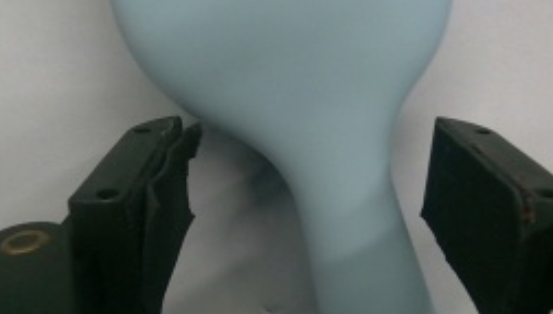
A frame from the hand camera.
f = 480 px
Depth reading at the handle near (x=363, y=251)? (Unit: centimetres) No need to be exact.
9cm
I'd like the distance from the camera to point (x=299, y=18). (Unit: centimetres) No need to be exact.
9cm
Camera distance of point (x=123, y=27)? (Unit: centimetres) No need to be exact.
9cm
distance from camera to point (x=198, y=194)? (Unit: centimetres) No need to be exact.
12cm
